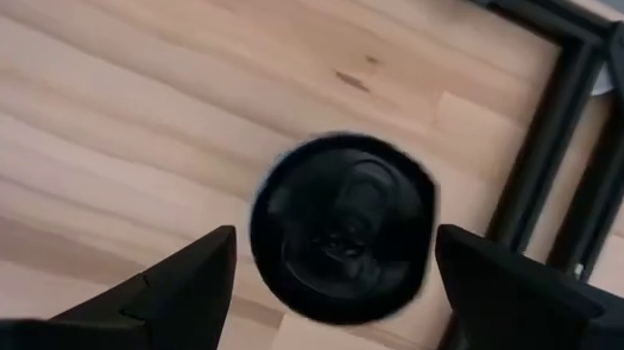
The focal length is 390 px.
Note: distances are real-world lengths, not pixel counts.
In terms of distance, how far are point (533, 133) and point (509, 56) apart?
0.194 ft

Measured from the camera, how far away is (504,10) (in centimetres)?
27.2

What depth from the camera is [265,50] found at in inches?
10.01

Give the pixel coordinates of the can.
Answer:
(342, 227)

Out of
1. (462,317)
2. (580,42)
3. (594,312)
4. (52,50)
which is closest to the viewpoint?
(594,312)

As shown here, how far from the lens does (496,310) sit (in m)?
0.080

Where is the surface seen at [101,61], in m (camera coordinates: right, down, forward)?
(-0.134, -0.073, 0.240)

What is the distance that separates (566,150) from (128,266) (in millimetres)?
313

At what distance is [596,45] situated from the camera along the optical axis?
26.9cm

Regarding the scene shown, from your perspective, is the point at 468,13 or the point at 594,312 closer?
the point at 594,312

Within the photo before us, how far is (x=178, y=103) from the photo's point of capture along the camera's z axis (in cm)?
24.9

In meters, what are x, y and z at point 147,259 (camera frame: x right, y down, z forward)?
(-0.110, 0.056, 0.254)

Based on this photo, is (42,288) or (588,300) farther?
(42,288)

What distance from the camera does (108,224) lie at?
24.9 cm

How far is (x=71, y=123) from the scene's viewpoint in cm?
24.1

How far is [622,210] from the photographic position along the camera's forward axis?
0.299 metres

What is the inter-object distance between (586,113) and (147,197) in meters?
0.318

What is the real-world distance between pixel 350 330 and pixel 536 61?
0.238 meters
